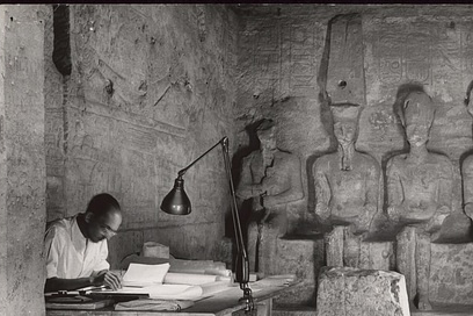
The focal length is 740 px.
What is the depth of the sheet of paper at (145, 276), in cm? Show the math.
Endpoints: (123, 275), (166, 274)
Physical size ≈ 24.2 cm
Size in the image = √((166 − 123)² + (275 − 274)²) = 43 px
Distance = focal length × physical size ÷ size in the image = 740 × 24.2 ÷ 43 = 416.5 cm
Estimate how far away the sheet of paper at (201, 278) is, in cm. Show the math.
Endpoints: (164, 277), (230, 280)
Physical size ≈ 36.9 cm
Size in the image = √((230 − 164)² + (280 − 277)²) = 66 px
Distance = focal length × physical size ÷ size in the image = 740 × 36.9 ÷ 66 = 413.7 cm
